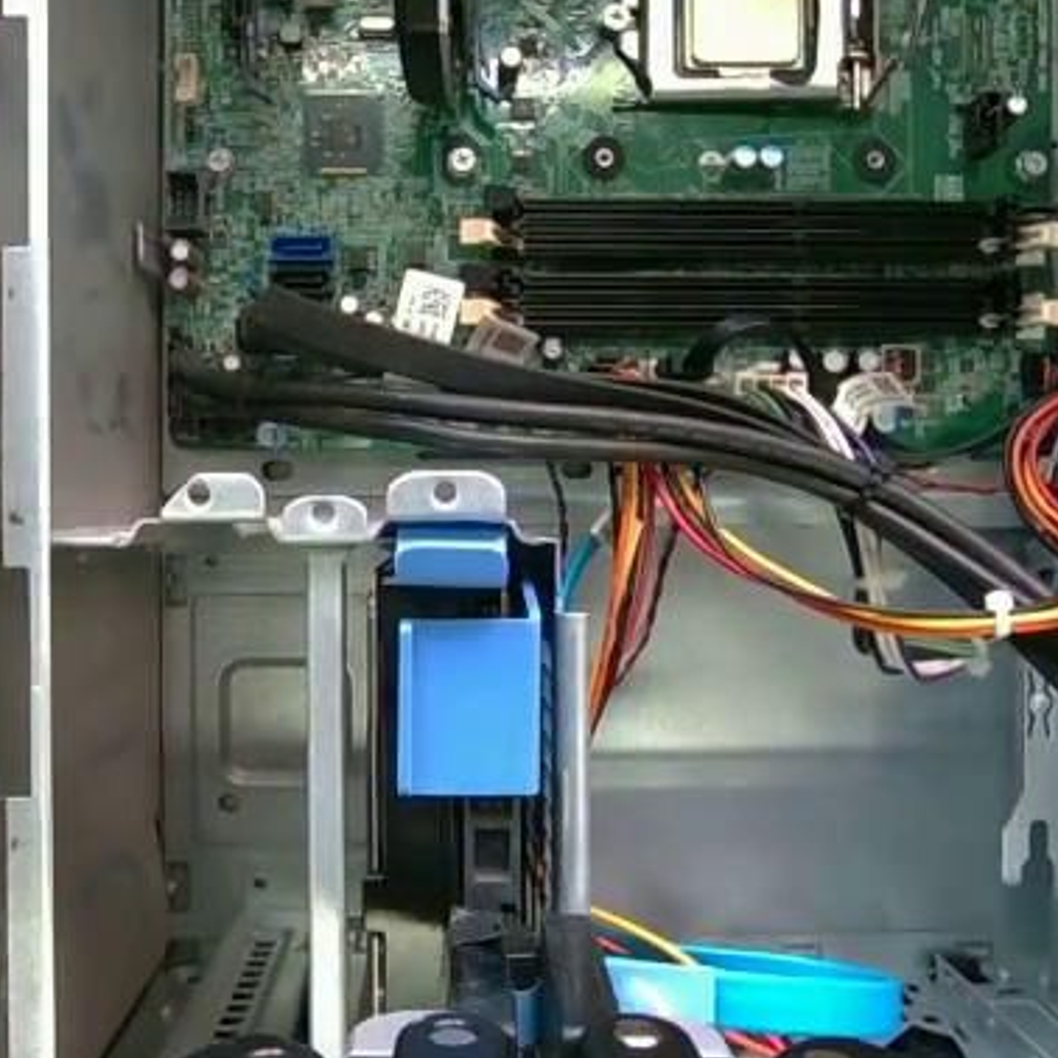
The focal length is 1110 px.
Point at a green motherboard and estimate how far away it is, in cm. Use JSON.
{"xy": [298, 130], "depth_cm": 30.1}
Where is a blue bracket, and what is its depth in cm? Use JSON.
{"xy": [740, 989], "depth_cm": 15.9}
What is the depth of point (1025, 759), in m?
0.259
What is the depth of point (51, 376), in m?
0.155
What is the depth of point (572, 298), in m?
0.296
